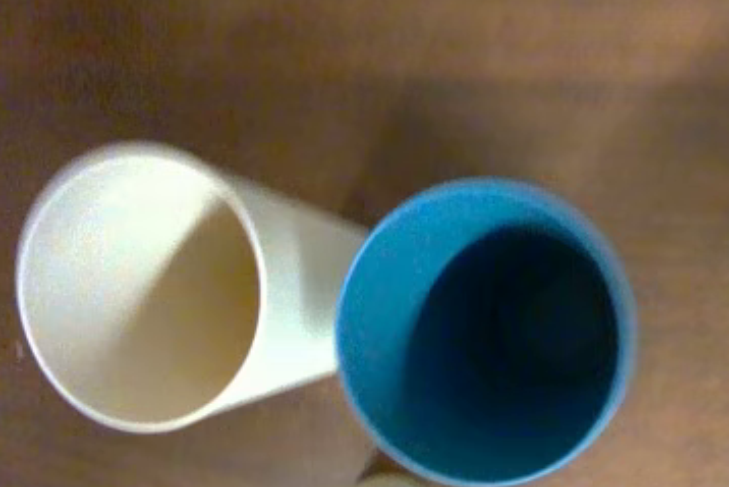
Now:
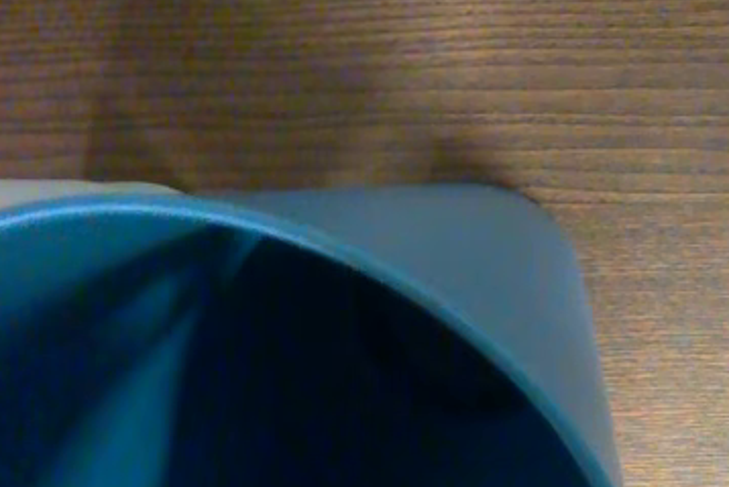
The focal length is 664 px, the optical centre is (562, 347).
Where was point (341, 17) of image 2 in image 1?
[496, 158]
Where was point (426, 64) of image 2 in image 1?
[541, 188]
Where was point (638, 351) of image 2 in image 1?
[652, 375]
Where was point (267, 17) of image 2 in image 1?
[454, 155]
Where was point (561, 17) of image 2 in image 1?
[622, 169]
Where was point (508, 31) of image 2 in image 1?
[591, 174]
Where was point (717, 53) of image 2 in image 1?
[713, 196]
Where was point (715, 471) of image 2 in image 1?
[699, 467]
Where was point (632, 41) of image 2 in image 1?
[663, 185]
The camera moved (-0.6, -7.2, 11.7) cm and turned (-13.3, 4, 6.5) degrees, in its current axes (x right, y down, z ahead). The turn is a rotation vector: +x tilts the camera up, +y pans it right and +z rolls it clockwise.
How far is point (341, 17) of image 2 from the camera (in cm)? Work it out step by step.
Same point in image 1: (496, 158)
Lens distortion: small
With the camera's turn undone = (496, 158) rotated by (13.3, -4, -6.5) degrees = (407, -14)
Parallax in x = 407 - 341 = 66 px
Pixels from centre = 407 - 562 = -155 px
Depth = (focal length * move right - pixels from centre * move ahead) / parallax = (664 * (-0.6) - (-155) * 11.7) / 66 = (-398.4 - (-1813.5)) / 66 = 1415.1 / 66 = 21.4 cm
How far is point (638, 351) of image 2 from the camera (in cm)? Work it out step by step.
Same point in image 1: (652, 375)
Lens distortion: small
With the camera's turn undone = (652, 375) rotated by (13.3, -4, -6.5) degrees = (600, 212)
Parallax in y = 212 - 351 = -139 px
Pixels from centre = 212 - 347 = -135 px
Depth = (focal length * move down - pixels from centre * move ahead) / parallax = (664 * (-7.2) - (-135) * 11.7) / (-139) = (-4780.8 - (-1579.5)) / (-139) = -3201.3 / (-139) = 23.0 cm
